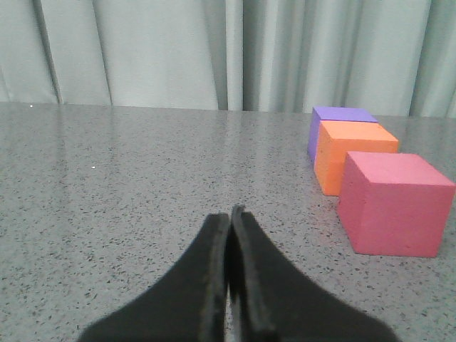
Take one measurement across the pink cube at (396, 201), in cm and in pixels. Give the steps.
Actual size ≈ 7.9 cm
Opposite edges: (394, 255), (398, 154)
Apparent size = sqrt((398 - 394)^2 + (255 - 154)^2) = 101 px
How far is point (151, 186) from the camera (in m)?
0.349
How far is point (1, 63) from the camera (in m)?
0.610
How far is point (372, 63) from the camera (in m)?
0.626
